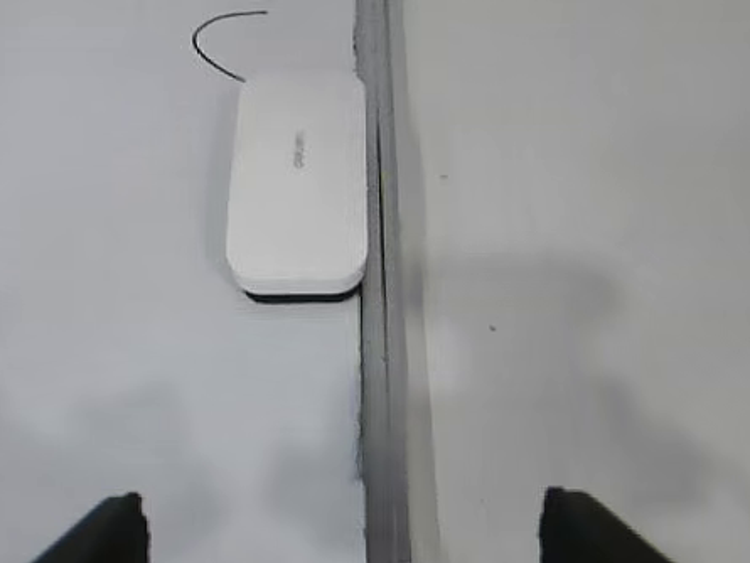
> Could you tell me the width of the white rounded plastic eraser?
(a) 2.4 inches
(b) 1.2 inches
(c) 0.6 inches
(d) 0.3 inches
(a) 2.4 inches
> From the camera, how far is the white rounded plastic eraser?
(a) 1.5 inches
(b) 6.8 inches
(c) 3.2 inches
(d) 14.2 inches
(d) 14.2 inches
